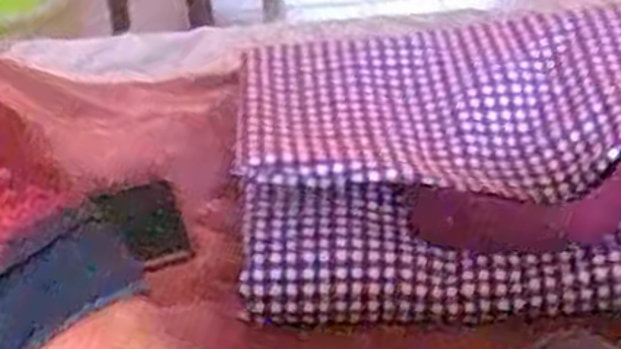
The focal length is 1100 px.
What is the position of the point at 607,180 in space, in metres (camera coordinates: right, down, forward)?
(0.178, 0.004, 0.660)

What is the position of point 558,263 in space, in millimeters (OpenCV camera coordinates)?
(149, 54, 662)

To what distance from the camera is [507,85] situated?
747mm

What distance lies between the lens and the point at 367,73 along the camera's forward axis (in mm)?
770

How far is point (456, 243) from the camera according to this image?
676mm

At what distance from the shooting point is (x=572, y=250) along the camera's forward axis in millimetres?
660

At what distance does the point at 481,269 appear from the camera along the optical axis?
666 millimetres

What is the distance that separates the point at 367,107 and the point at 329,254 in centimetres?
11.8

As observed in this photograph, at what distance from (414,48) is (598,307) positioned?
23.8cm

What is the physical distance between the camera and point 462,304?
66.3cm

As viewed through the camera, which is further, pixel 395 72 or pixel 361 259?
pixel 395 72

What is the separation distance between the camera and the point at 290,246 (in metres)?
0.691

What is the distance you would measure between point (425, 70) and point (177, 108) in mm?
219

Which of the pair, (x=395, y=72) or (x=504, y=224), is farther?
(x=395, y=72)

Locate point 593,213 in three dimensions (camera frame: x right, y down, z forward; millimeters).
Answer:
(169, 24, 657)

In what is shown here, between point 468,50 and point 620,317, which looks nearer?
point 620,317

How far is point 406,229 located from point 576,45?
0.186m

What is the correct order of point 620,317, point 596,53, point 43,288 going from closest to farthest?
point 43,288
point 620,317
point 596,53

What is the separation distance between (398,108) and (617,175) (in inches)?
6.20

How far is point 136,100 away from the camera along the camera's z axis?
0.902 meters

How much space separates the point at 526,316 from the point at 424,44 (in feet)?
0.745

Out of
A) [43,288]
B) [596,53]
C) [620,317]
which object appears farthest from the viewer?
[596,53]

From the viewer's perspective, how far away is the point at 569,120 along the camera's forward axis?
711 millimetres
